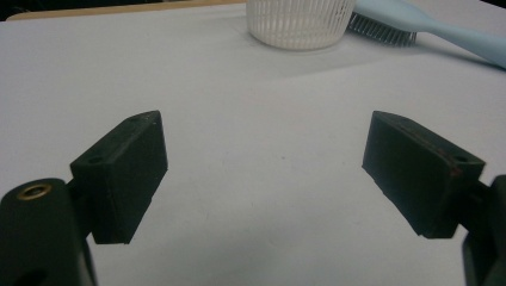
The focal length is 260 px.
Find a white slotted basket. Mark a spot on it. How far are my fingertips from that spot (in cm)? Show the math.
Where the fingertips would meet: at (264, 131), depth ≈ 10.8 cm
White slotted basket: at (292, 24), depth ≈ 28.0 cm
Forward = object depth - fingertip depth = 28.0 - 10.8 = 17.2 cm
Right of the fingertips ≈ 3.8 cm
Down from the fingertips ≈ -12.4 cm
Straight-line distance = sqrt(forward^2 + right^2 + down^2) = sqrt(17.2^2 + 3.8^2 + (-12.4)^2) = 21.5 cm
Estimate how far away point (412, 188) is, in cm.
8.0
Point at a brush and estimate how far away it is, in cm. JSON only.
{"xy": [389, 20], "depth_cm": 31.5}
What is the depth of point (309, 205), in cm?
15.6
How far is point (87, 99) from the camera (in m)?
0.211
